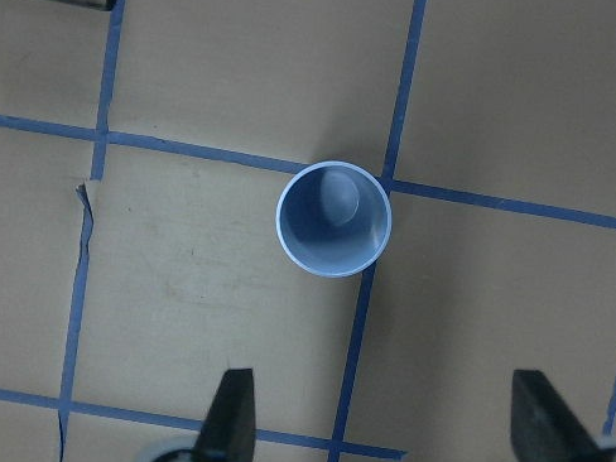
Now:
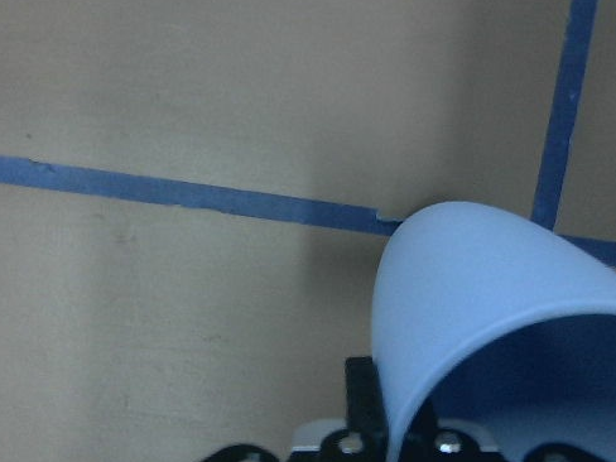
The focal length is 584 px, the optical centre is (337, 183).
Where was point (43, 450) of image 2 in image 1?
[152, 274]
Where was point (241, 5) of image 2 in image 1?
[253, 72]
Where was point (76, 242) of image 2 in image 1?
[173, 176]
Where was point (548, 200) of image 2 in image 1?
[390, 163]
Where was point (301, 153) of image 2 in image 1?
[278, 138]
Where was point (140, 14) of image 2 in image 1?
[208, 74]
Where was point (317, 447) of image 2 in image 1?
on the gripper
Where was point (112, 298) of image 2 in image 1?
[189, 202]
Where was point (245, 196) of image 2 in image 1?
[252, 157]
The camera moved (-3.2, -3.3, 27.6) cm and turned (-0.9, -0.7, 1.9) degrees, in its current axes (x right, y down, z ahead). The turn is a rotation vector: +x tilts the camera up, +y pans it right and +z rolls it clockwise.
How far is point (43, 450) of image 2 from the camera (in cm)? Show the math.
Match in image 1: (152, 274)
Lens distortion: small
Without the rotation = (152, 274) rotated by (0.9, 0.7, -1.9) degrees = (163, 270)
Disparity in y = 270 − 450 = -180 px
Pixels from centre = 270 − 183 = 87 px
Depth = (focal length × move down − pixels from centre × move ahead) / disparity = (584 × (-3.3) − 87 × 27.6) / (-180) = (-1927.2 − 2401.2) / (-180) = -4328.4 / (-180) = 24.0 cm
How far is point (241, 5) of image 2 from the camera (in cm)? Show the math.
Match in image 1: (253, 72)
Lens distortion: small
Without the rotation = (253, 72) rotated by (0.9, 0.7, -1.9) degrees = (256, 65)
Disparity in y = 65 − 5 = 60 px
Pixels from centre = 65 − 183 = -118 px
Depth = (focal length × move down − pixels from centre × move ahead) / disparity = (584 × (-3.3) − (-118) × 27.6) / 60 = (-1927.2 − (-3256.8)) / 60 = 1329.6 / 60 = 22.2 cm
